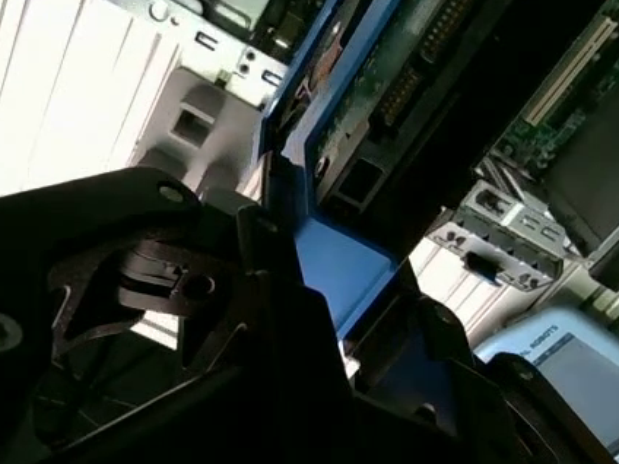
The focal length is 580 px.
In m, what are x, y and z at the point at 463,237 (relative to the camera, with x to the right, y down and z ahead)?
(0.100, 0.004, 0.383)

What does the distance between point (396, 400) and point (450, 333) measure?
19mm

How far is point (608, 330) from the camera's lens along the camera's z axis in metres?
0.55

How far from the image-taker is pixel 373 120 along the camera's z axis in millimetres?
131

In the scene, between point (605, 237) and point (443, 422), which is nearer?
point (443, 422)

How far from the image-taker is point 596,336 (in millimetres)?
541

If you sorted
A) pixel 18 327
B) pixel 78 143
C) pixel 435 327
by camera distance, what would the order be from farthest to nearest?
pixel 78 143
pixel 435 327
pixel 18 327

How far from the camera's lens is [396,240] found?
0.13 m

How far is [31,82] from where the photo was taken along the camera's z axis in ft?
1.56

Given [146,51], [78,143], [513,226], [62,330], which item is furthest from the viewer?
[78,143]

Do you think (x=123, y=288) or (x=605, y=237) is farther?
(x=605, y=237)

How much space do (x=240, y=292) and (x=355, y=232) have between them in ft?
0.14

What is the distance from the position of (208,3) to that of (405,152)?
19.6 cm

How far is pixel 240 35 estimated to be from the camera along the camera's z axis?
0.984 feet

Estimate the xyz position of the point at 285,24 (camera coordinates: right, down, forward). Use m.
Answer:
(-0.018, -0.148, 0.417)

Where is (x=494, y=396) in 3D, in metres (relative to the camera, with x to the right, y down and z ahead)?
(0.032, 0.029, 0.102)

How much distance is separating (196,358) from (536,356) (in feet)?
1.69

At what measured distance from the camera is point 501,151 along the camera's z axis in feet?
1.55

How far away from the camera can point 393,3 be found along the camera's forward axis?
0.14 metres

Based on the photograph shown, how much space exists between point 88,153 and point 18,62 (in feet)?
0.30

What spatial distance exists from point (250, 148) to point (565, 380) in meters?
0.38

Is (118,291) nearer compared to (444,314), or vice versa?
(118,291)

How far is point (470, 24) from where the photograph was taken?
0.12 m
